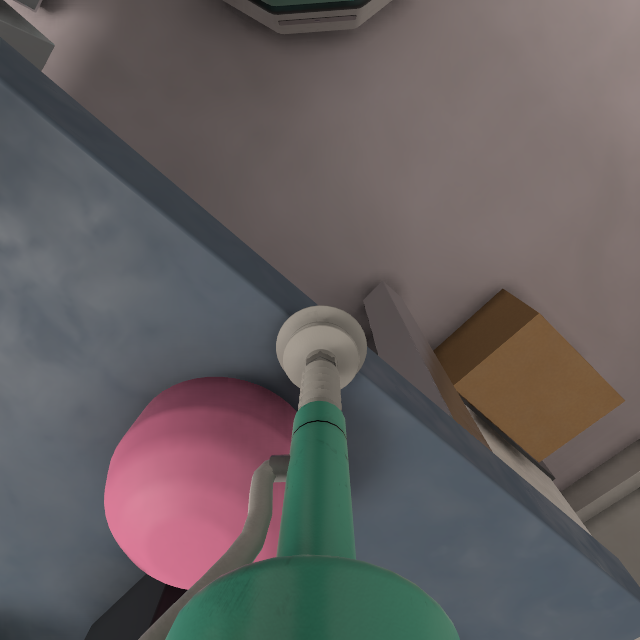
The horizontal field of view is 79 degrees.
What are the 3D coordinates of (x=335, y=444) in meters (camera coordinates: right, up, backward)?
(0.004, -0.036, -0.111)

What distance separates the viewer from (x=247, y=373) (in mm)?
202

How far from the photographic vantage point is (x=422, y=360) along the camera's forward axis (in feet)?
1.806

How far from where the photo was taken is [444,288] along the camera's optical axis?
97.1 cm

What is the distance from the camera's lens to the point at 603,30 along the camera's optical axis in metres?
0.771

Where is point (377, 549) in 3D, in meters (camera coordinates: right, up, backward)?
(0.037, -0.148, -0.248)

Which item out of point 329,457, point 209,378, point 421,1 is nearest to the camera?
point 329,457

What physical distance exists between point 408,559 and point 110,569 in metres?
0.199

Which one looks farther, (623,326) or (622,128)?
(623,326)

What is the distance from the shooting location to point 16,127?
0.161m

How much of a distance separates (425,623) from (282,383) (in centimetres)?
15.3

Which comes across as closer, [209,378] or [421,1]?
[209,378]

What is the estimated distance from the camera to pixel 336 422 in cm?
12.2

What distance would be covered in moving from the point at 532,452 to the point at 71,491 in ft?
3.241

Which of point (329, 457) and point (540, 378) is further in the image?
point (540, 378)

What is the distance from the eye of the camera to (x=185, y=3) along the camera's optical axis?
764 millimetres

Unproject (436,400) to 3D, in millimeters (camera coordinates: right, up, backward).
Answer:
(141, -97, -464)

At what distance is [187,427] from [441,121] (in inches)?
34.63

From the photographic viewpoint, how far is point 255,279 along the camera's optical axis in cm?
19.2

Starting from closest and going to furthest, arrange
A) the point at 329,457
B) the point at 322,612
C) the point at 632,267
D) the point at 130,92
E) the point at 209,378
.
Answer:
the point at 322,612 → the point at 329,457 → the point at 209,378 → the point at 130,92 → the point at 632,267

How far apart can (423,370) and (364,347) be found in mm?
367

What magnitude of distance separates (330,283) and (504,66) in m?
0.586

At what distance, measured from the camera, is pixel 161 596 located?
0.693ft
